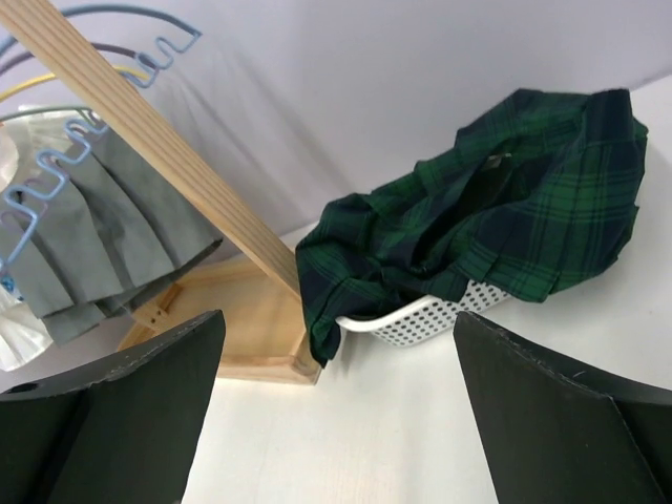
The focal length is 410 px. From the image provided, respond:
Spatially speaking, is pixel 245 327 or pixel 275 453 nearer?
pixel 275 453

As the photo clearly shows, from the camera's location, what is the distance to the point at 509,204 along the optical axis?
37.2cm

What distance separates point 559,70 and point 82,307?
0.787 m

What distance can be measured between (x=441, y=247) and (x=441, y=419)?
0.188m

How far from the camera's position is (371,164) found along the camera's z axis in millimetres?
771

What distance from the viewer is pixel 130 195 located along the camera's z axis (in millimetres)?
611

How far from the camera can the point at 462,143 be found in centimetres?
57.3

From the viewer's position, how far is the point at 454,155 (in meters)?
0.586

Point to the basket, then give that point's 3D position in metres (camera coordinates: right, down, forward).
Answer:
[420, 315], at (0.091, 0.053, 0.454)

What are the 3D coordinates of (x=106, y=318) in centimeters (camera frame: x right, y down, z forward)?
(-35.5, 7.8, 62.7)

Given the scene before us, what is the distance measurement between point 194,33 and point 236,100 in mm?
121

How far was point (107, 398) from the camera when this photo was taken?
79mm

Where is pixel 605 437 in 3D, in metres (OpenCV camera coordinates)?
(0.045, 0.028, 0.069)

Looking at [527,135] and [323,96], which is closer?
[527,135]

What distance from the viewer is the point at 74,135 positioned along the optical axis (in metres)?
0.602

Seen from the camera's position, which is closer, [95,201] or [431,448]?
[431,448]

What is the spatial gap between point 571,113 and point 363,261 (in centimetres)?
30.3

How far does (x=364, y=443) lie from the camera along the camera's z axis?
473 mm
